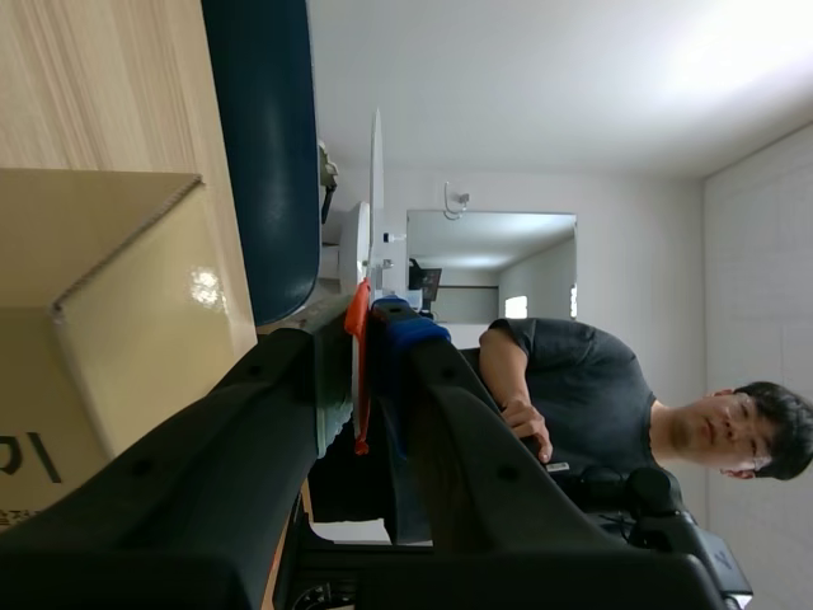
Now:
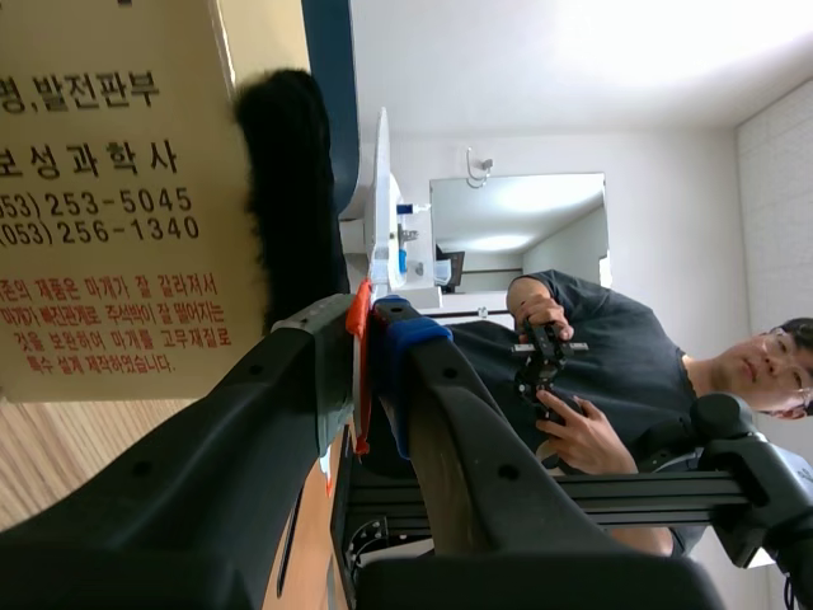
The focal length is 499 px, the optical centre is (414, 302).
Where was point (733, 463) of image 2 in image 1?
[659, 542]
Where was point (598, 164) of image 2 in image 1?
[572, 205]
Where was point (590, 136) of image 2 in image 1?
[565, 177]
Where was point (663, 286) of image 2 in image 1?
[627, 327]
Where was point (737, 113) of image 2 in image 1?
[705, 166]
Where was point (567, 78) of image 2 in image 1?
[544, 125]
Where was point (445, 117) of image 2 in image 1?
[425, 151]
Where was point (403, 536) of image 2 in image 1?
[345, 599]
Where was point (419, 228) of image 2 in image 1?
[394, 257]
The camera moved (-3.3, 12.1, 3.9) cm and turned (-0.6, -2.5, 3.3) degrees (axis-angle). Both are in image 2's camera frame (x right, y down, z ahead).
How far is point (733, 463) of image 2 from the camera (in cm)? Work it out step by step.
Same point in image 1: (659, 542)
Lens distortion: small
Corrected for the turn = (659, 542) rotated by (0.6, 2.5, -3.3) degrees = (699, 526)
Shift in y = 526 - 463 = 63 px
Pixels from centre = 526 - 302 = 224 px
Depth = (focal length × move down - pixels from centre × move ahead) / shift = (499 × 12.1 - 224 × 3.9) / 63 = (6037.9 - 873.6) / 63 = 5164.3 / 63 = 82.0 cm
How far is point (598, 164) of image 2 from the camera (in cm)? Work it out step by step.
Same point in image 1: (572, 205)
Lens distortion: small
Corrected for the turn = (572, 205) rotated by (0.6, 2.5, -3.3) degrees = (591, 188)
Shift in y = 188 - 164 = 24 px
Pixels from centre = 188 - 302 = -114 px
Depth = (focal length × move down - pixels from centre × move ahead) / shift = (499 × 12.1 - (-114) × 3.9) / 24 = (6037.9 - (-444.6)) / 24 = 6482.5 / 24 = 270.1 cm
